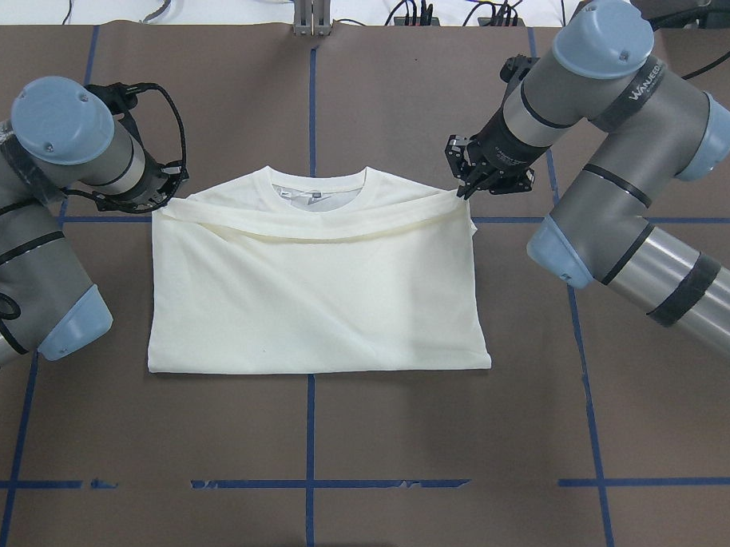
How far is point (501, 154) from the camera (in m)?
0.662
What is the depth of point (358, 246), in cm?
87.0
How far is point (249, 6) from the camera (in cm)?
120.1
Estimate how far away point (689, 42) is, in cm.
103.2
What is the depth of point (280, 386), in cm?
80.0
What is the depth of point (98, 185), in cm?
59.9
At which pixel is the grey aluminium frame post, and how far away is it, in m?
(311, 17), 0.989 m
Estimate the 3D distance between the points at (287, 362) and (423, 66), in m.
0.600
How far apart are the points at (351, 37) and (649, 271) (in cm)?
71.5
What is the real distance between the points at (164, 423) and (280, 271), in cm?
27.5
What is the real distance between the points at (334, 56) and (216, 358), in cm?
59.5
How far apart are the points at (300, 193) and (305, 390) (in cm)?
31.9
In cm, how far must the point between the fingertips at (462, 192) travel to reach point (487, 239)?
11.1
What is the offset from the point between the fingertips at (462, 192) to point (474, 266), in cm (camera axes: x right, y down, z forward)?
2.3, 10.8, 2.0
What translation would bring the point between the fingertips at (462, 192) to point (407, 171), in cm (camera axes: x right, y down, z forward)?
-6.4, -5.4, 11.4
